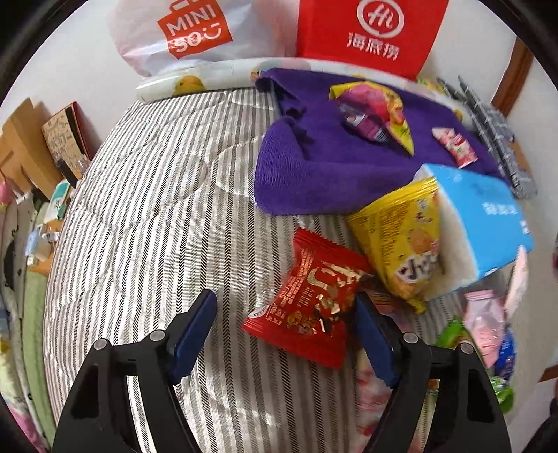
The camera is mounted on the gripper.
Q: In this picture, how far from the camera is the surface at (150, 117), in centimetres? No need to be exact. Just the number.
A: 22
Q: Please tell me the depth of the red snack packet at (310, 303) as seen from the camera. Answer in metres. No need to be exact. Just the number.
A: 0.10
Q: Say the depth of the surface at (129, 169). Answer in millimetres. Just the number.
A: 171
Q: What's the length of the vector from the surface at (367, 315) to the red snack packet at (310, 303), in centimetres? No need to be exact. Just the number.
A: 3
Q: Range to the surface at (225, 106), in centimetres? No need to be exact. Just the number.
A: 23
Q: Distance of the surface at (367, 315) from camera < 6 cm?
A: No.
